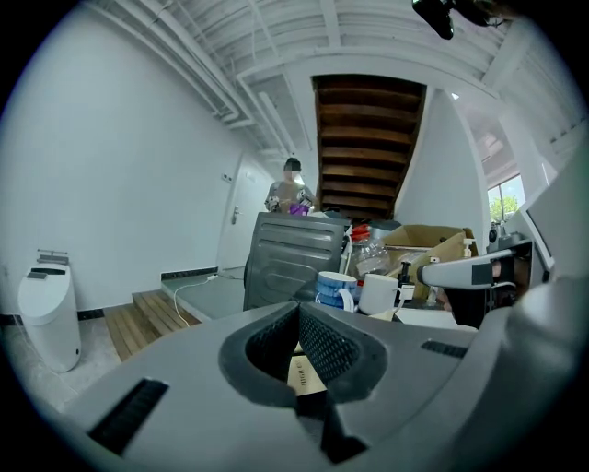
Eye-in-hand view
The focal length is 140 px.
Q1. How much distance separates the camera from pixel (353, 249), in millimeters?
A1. ~735 millimeters.

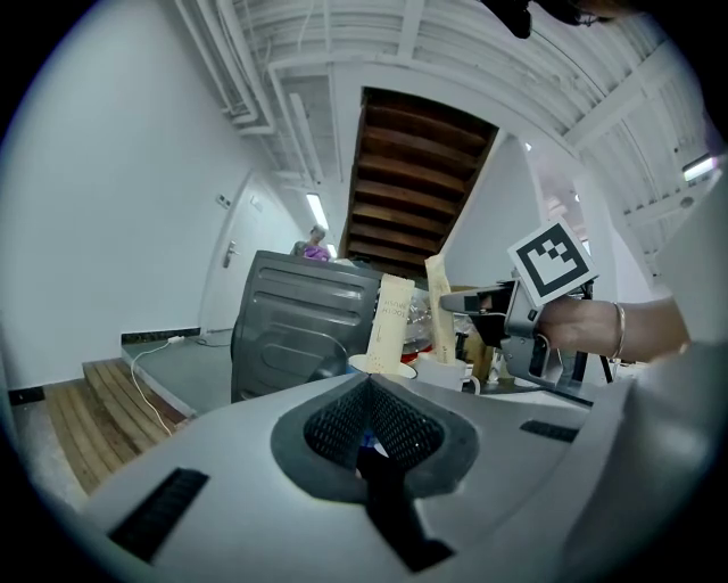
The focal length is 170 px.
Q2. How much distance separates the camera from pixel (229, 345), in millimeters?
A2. ~1436 millimeters.

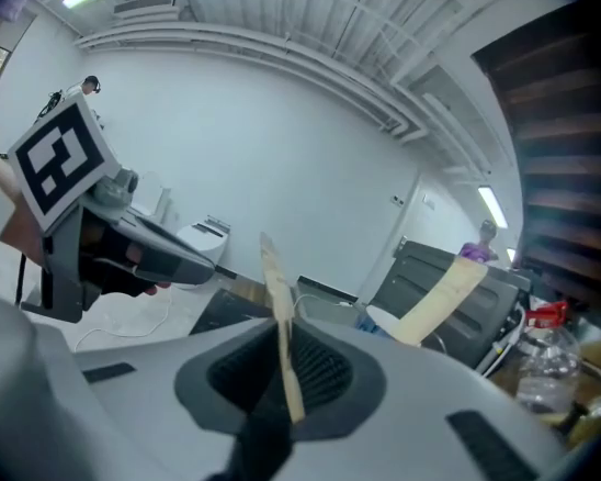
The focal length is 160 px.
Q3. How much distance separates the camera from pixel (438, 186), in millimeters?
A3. ~2033 millimeters.

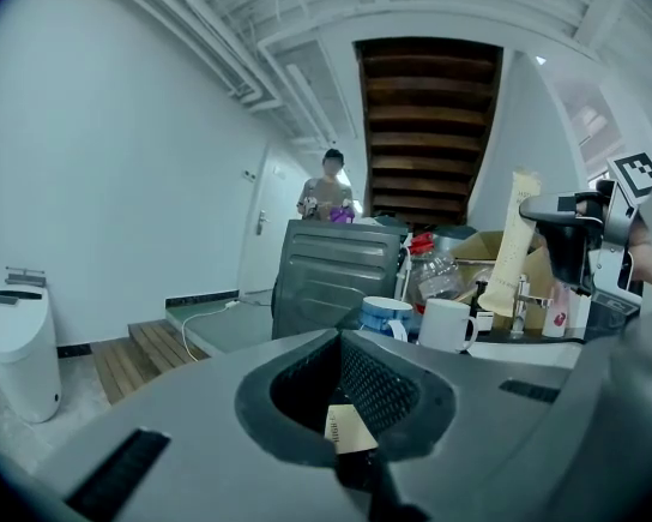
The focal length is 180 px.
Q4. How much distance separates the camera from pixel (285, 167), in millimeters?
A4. ~2511 millimeters.

